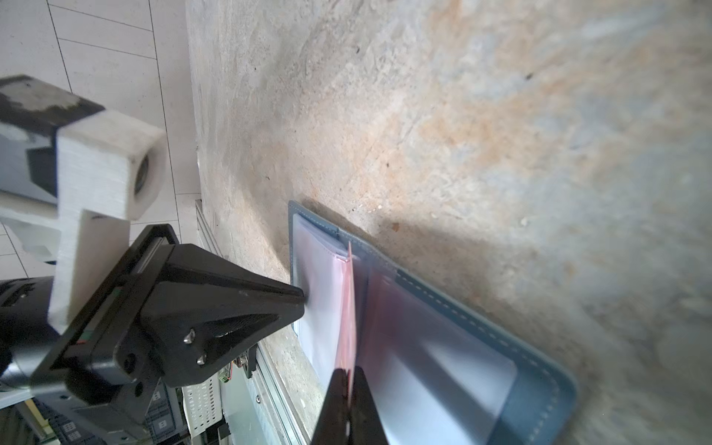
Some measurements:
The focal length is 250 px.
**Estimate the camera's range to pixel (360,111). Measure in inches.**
4.5 in

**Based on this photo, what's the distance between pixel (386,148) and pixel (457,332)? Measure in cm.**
7.1 cm

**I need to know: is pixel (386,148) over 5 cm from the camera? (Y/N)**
Y

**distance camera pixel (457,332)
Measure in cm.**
8.3 cm

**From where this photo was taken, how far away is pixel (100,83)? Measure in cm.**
42.3 cm

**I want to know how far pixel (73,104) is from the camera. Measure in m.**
0.087 m

